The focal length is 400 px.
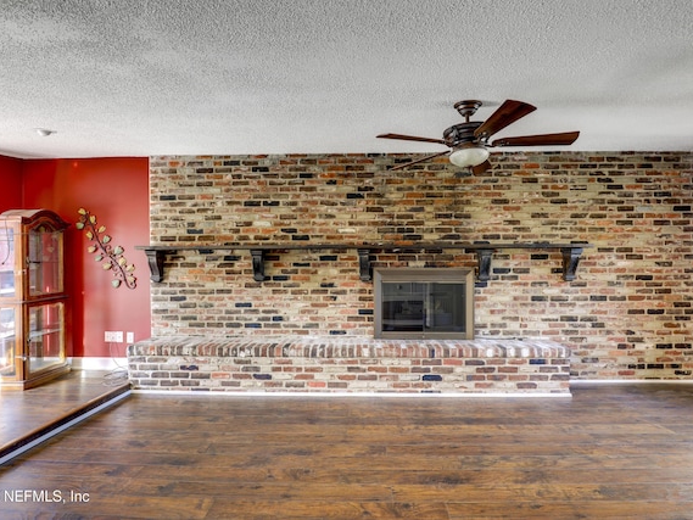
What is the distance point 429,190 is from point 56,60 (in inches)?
122

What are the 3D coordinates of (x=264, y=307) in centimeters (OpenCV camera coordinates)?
(-84, 49, 410)

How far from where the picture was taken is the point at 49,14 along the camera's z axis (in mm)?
1693

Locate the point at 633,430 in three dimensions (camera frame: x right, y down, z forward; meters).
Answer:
(2.06, 1.22, 2.87)

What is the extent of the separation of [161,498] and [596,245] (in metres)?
4.20

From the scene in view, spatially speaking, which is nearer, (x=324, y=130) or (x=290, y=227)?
(x=324, y=130)

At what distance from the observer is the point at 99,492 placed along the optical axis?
7.05 ft

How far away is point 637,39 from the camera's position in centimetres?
192

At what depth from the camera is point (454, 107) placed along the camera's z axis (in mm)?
2687

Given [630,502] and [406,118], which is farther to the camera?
[406,118]

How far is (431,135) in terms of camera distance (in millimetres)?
3404

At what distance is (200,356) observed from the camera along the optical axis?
3687 millimetres

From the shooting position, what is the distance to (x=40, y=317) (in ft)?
12.9

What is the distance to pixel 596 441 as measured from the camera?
2702 mm

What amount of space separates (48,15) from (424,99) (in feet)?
6.60

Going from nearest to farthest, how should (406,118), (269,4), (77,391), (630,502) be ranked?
(269,4), (630,502), (406,118), (77,391)

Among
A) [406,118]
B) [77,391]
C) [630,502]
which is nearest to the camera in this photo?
[630,502]

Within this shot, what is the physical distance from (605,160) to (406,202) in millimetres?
2019

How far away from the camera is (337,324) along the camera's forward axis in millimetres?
4066

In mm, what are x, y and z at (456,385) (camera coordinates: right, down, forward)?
(993, 1138, 3618)

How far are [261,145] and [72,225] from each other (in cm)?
228

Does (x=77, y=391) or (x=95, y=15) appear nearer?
(x=95, y=15)

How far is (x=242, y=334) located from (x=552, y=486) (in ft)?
9.65
